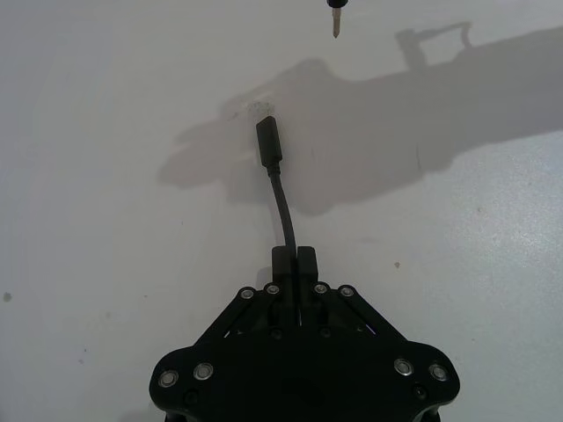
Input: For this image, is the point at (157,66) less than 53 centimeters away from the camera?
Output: Yes
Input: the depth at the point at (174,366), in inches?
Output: 3.9 inches
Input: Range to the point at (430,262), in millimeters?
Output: 170 millimeters
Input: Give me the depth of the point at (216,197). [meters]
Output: 0.191 meters
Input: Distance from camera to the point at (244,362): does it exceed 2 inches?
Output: Yes
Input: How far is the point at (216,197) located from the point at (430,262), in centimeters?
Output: 11.6 centimeters
